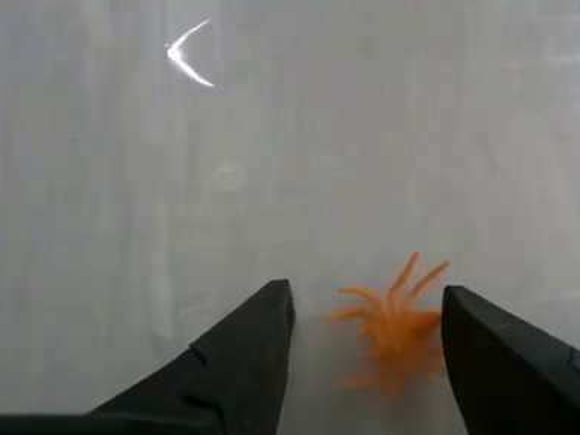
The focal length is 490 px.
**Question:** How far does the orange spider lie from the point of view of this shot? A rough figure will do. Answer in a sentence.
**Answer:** The camera is separated from the orange spider by 4 inches.

